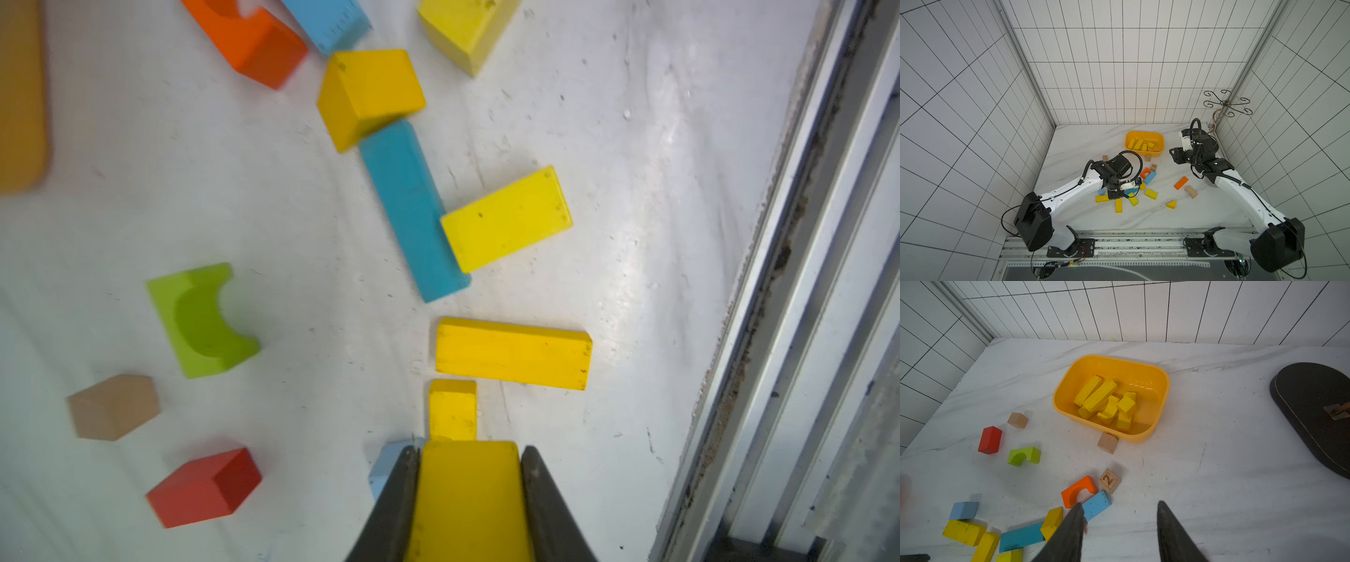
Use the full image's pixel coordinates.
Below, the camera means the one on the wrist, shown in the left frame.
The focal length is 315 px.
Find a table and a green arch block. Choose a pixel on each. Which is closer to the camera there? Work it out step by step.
Table: pixel (648, 161), depth: about 16.7 cm
Green arch block: pixel (201, 321), depth: about 19.5 cm
Comparison: 16.7 < 19.5
Answer: table
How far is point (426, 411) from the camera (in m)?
0.214
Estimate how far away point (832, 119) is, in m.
0.158
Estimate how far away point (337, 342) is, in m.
0.209
